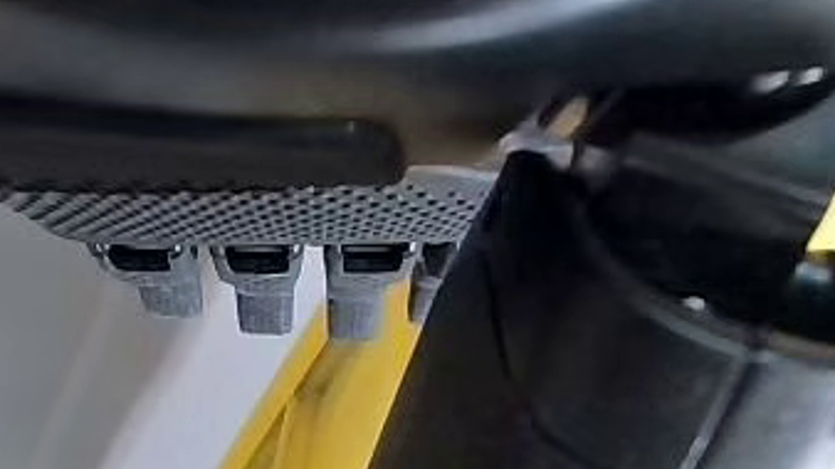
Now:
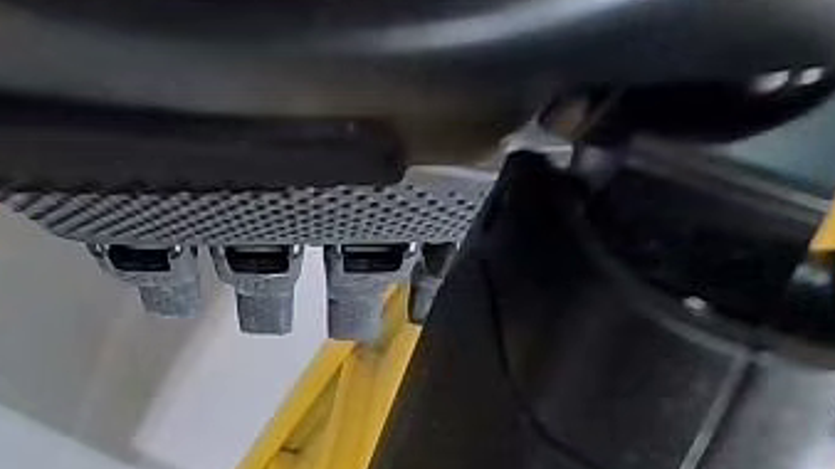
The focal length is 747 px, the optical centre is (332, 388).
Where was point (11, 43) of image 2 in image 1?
on the gripper
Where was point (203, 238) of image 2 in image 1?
on the gripper
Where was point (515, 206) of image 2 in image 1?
on the gripper
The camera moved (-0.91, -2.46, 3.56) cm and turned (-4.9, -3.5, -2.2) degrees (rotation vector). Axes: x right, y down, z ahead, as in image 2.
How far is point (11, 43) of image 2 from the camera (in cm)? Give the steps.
In image 1: it moves with the camera, so can't triangulate
Depth by eye ≈ 5.1 cm
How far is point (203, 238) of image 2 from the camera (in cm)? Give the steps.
In image 1: it moves with the camera, so can't triangulate
Depth by eye ≈ 9.0 cm
